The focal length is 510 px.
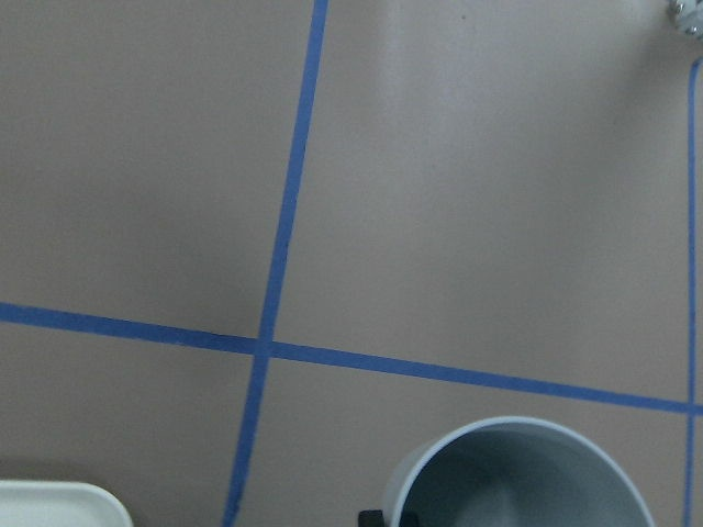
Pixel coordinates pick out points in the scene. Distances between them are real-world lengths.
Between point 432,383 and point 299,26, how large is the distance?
0.879 ft

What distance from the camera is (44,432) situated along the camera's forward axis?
10.52 inches

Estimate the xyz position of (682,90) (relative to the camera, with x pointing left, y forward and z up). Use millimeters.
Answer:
(-335, 515, 178)

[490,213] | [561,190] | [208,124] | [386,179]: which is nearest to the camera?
[208,124]

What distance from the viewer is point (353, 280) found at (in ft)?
1.140

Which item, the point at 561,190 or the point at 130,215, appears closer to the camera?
the point at 130,215

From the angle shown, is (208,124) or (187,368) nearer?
(187,368)

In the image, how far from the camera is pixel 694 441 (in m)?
0.459

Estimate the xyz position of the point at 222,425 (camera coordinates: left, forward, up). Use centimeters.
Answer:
(7.7, 30.3, -9.4)

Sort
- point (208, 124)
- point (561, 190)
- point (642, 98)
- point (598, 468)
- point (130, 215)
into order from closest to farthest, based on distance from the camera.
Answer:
point (598, 468)
point (130, 215)
point (208, 124)
point (561, 190)
point (642, 98)

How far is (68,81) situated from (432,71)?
0.252 meters

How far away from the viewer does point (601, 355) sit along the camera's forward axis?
427mm

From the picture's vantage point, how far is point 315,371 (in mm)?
329

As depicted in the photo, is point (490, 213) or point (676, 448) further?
point (676, 448)

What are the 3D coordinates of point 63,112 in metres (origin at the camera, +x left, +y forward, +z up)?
(0.165, 0.292, 0.088)

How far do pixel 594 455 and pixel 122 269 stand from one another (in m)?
0.255

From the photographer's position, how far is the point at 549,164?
43.2cm

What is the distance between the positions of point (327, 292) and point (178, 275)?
0.311 feet

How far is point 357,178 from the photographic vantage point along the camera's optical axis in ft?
1.179

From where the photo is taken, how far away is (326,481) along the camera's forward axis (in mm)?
323

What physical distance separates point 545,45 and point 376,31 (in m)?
0.166

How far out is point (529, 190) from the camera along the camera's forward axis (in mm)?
420

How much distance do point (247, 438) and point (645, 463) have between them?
0.342 metres
